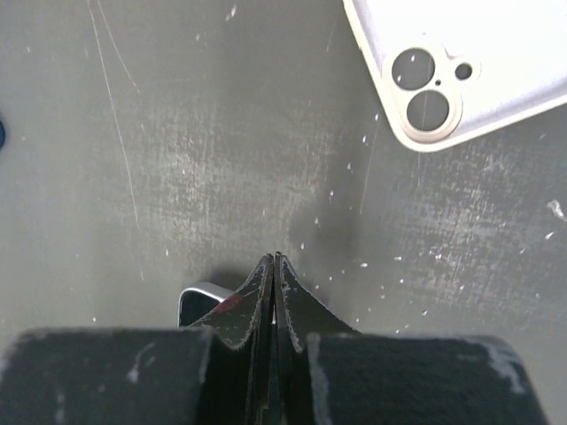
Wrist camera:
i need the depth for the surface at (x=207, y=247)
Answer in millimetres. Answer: 186mm
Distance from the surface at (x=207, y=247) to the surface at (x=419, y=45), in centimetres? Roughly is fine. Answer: 14cm
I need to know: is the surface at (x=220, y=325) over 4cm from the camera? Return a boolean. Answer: true
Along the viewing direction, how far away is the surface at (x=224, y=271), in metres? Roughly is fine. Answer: 0.19m
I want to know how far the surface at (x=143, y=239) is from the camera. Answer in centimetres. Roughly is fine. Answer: 20cm
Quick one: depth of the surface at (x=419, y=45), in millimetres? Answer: 135mm
